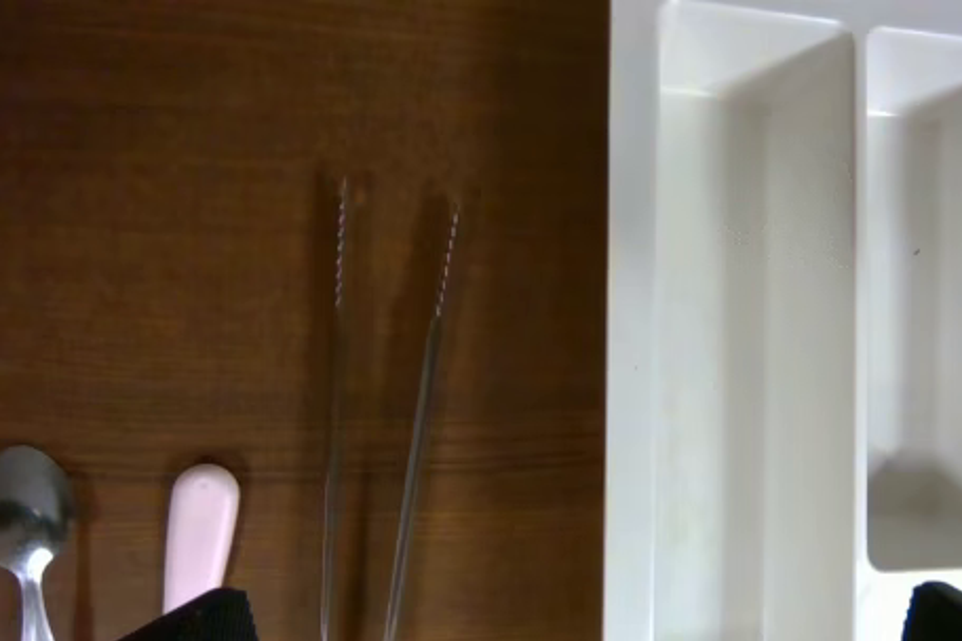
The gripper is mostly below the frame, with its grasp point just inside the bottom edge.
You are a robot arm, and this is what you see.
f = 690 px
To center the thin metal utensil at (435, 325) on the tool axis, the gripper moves 2 inches left and 1 inch down.
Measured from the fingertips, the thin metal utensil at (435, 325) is 7 inches away.
